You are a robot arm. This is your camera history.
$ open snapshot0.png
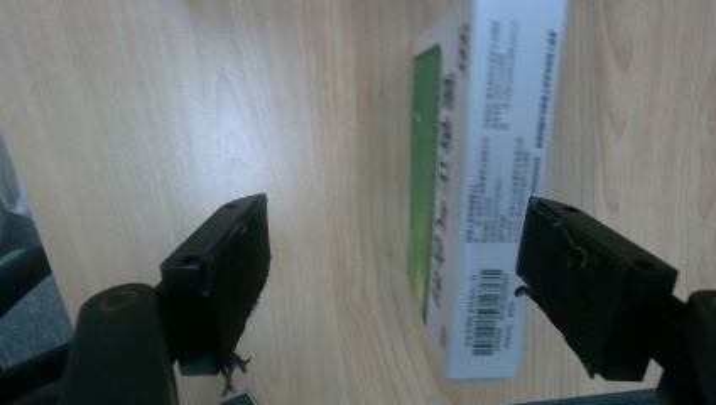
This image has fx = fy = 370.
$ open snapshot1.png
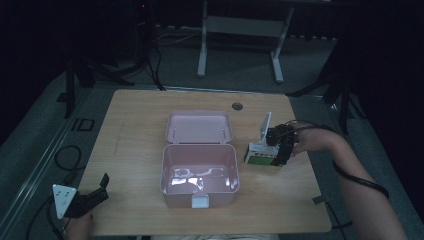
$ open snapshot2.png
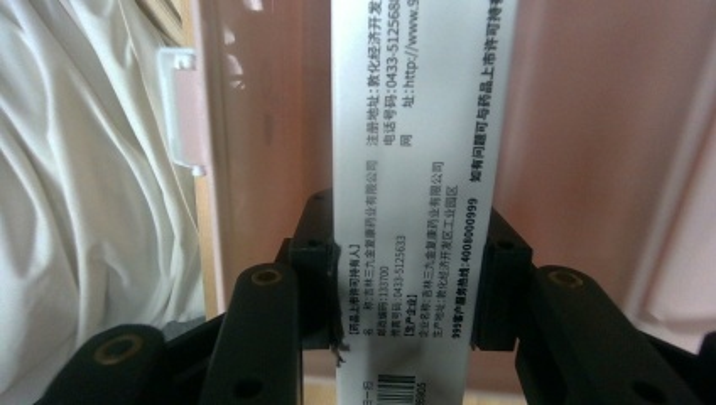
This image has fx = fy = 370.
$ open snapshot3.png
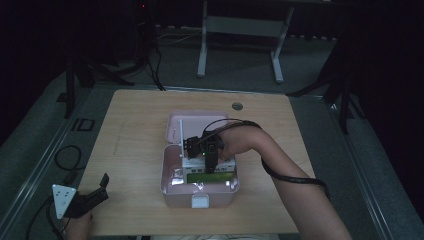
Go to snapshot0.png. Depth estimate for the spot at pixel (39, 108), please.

Estimated at 7.8 in.

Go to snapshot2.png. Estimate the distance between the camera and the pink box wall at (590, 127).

About 8.5 in.

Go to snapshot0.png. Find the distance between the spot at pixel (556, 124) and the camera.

Looks like 8.3 in.

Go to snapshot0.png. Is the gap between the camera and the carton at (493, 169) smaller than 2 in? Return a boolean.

False

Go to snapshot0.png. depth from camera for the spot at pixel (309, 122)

Maybe 8.1 in.

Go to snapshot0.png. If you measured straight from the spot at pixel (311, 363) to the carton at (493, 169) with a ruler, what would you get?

About 7.5 in.

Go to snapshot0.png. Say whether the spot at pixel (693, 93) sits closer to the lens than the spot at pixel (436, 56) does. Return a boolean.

False

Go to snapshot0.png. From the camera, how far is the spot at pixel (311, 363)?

That's 9.8 in.

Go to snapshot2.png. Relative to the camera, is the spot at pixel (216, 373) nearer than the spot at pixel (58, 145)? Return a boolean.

True

